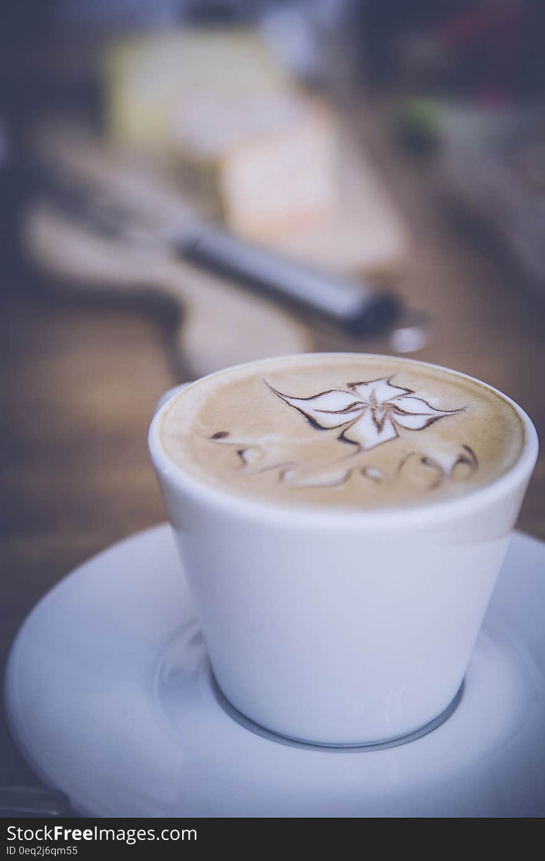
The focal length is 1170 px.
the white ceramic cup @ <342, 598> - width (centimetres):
9.2
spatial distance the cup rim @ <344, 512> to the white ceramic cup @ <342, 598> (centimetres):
2.2
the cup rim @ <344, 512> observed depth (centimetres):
26.2
